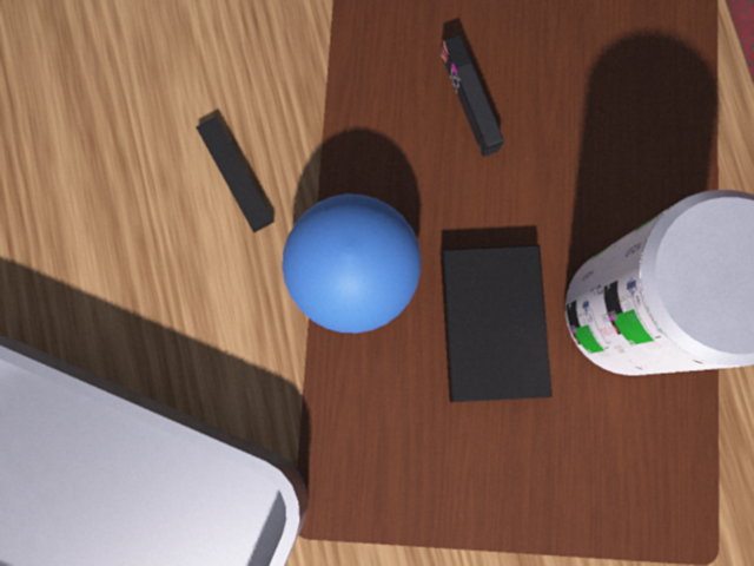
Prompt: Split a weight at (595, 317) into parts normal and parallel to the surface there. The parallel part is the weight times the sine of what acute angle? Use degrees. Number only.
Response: 90

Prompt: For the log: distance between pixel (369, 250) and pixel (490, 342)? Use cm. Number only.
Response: 8.7

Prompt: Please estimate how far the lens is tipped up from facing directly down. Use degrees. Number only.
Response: 8

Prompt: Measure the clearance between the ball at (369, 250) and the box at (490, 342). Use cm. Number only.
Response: 1.6

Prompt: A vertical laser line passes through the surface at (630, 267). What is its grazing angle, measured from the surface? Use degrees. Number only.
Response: 0

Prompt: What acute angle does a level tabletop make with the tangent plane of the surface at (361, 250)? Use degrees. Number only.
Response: 9

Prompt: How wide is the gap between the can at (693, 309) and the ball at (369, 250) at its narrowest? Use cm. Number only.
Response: 7.7

